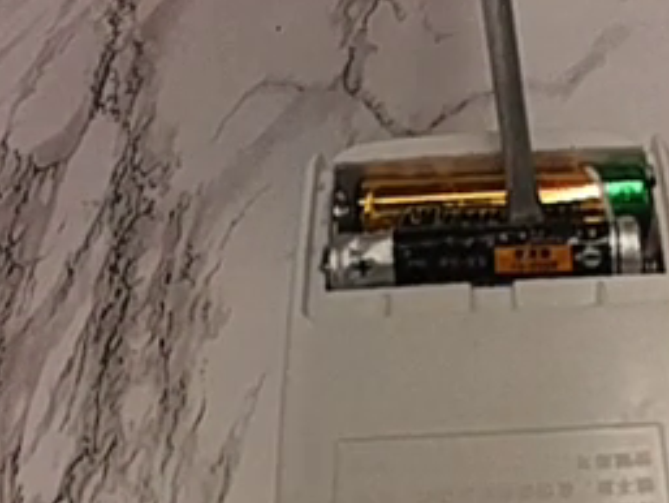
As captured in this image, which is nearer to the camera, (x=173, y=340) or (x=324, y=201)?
(x=324, y=201)

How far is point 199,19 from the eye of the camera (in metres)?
0.293

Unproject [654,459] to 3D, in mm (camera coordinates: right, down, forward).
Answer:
(35, 23, 90)

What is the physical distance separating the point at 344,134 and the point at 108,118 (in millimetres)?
104

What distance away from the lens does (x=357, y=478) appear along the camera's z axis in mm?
98

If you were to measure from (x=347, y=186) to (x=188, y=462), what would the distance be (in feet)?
0.279

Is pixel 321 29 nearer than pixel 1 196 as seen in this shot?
Yes

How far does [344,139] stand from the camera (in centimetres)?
21.6

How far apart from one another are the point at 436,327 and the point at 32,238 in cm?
19.6

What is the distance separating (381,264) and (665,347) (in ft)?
0.126

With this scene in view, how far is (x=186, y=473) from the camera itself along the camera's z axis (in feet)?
0.598

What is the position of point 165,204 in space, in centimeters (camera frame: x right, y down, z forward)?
(-4.7, -1.3, 24.0)

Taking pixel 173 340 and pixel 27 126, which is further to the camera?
pixel 27 126

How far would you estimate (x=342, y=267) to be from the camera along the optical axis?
0.117m

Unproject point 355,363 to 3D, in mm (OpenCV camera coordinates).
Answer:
(2, 14, 106)

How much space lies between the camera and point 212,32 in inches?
11.11

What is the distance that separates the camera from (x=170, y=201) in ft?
0.783

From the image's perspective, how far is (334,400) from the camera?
0.342ft

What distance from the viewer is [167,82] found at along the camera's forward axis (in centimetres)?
27.8

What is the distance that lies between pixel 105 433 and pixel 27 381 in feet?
0.136

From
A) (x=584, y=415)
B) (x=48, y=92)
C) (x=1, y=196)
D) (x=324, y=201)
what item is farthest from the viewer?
(x=48, y=92)

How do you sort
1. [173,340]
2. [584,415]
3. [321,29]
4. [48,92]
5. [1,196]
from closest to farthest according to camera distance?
[584,415], [173,340], [321,29], [1,196], [48,92]

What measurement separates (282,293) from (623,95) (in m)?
0.086
